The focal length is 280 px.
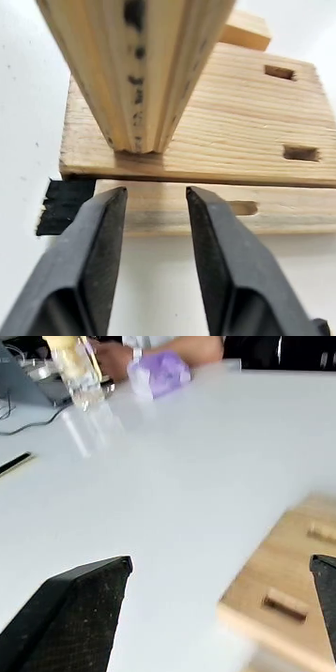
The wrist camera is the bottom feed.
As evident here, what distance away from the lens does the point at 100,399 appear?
844 mm

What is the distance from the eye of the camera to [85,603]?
0.071 m

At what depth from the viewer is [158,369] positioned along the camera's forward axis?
740 millimetres

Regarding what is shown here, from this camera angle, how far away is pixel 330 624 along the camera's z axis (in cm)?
7.5

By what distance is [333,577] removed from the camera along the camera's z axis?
0.247ft

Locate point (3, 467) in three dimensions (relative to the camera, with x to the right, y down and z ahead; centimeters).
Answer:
(-32.6, -7.0, 65.2)

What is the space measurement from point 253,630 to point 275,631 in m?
0.018

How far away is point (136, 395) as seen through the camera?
0.841m

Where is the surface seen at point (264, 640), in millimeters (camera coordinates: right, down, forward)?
(73, 104, 198)

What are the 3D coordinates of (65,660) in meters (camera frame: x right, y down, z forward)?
(-0.022, 0.033, 0.061)

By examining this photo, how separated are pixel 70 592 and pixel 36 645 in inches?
0.55

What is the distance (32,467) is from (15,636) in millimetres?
619

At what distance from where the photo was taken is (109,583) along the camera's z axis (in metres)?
0.085

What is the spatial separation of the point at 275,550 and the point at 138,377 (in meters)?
0.626

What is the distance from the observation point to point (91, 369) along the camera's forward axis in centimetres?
77.5

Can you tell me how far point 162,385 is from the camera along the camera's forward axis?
74.4cm
